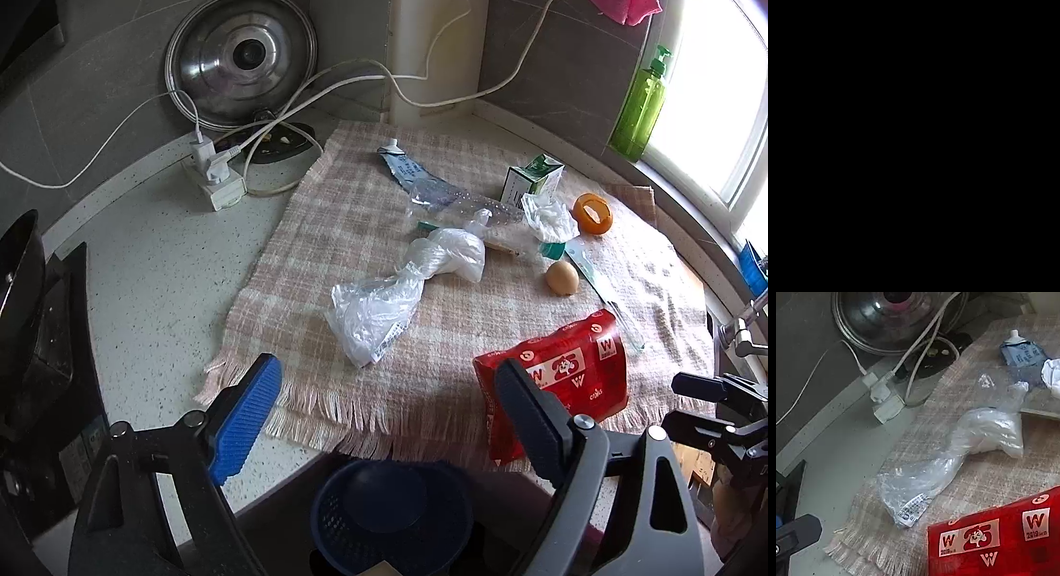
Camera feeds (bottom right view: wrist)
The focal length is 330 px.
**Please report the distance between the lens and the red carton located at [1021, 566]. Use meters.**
Close to 0.165 meters.

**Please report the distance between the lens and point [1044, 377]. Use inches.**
Depth: 10.2 inches.

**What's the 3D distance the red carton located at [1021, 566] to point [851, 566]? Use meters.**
Straight line: 0.257 meters.

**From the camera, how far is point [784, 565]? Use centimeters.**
The depth is 47.7 centimeters.

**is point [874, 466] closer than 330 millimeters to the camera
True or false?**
False

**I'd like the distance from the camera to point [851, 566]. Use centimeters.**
I'd estimate 36.6 centimeters.

